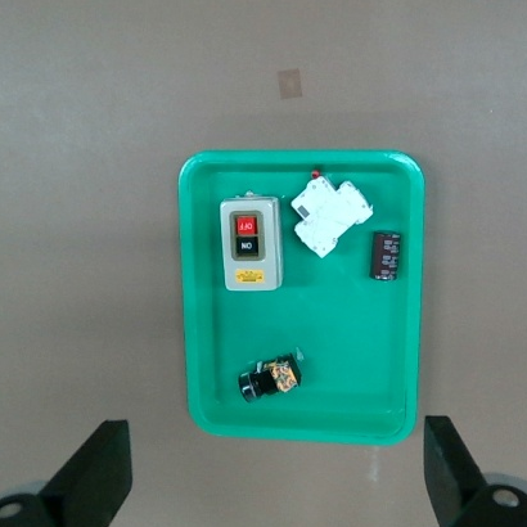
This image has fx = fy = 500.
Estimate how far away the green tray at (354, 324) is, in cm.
57.5
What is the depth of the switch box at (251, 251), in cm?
52.6
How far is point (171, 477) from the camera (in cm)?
63.3
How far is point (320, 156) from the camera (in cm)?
53.1
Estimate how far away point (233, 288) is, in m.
0.530
